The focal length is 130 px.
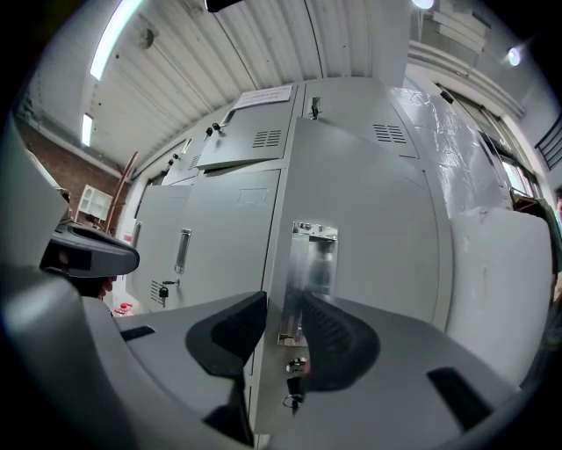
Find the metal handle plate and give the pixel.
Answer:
(315, 264)

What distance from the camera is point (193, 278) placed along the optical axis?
0.254 m

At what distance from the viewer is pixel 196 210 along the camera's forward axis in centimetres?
30.8

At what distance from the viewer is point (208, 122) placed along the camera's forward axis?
19.78 inches

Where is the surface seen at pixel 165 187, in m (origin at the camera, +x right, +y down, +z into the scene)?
(-0.419, -0.138, 0.369)

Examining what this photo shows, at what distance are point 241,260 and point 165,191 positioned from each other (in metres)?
0.405

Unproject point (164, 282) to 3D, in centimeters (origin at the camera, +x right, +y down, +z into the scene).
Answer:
(-28.4, 13.4, 23.9)

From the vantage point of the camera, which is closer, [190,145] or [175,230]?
[175,230]

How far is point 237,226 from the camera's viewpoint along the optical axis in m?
0.257

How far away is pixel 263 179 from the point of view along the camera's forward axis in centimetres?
27.1

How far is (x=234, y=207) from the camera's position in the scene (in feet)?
0.894

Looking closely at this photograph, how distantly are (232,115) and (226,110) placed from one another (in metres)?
0.216

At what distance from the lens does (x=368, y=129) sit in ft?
0.758

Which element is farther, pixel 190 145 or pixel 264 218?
pixel 190 145

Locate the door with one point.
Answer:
(369,246)

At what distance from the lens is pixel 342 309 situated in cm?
6.8

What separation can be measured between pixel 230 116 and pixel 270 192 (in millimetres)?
378

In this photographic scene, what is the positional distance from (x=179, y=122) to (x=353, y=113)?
105.53 inches

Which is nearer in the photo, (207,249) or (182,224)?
(207,249)
